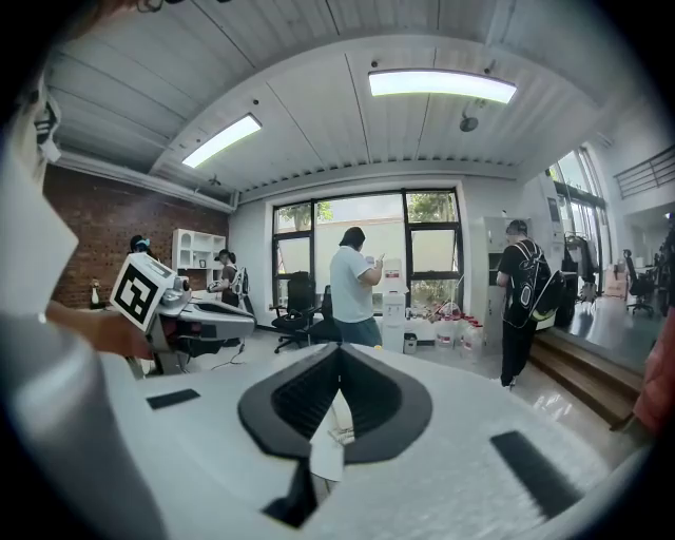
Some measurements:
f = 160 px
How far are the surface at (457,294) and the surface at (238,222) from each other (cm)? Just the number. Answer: 478.7
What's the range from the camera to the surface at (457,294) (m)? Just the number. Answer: 2.366
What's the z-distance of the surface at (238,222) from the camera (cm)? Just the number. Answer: 332.7
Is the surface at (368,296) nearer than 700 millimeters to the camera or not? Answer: No.
